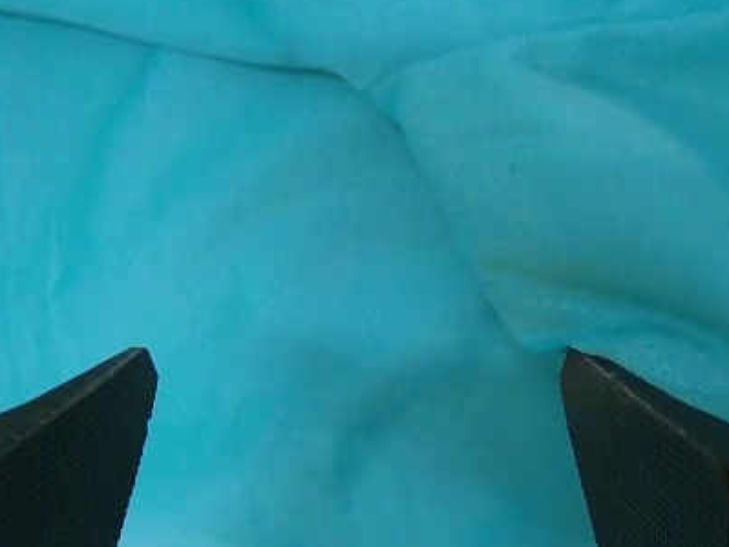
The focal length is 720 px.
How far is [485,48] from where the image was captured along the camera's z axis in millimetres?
159

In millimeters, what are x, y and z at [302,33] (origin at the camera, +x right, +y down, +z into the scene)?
(-16, -61, 181)

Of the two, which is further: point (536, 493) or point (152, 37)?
point (152, 37)

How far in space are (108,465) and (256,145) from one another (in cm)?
10.3

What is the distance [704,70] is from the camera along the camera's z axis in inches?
5.87

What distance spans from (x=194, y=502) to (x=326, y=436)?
0.05m

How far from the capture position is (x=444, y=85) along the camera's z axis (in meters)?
0.16

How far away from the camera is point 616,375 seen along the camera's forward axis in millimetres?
126

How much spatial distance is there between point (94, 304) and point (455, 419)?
12.4cm

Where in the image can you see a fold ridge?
(472, 138)

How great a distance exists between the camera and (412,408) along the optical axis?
0.19 meters

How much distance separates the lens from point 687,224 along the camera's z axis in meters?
0.14

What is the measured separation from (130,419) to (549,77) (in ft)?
0.36

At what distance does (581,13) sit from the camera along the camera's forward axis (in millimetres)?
157

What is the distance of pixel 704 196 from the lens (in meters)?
0.14

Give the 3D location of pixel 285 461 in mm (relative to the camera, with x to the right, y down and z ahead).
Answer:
(-22, 53, 204)

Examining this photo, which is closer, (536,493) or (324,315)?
(536,493)

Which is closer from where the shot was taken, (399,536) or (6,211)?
(399,536)
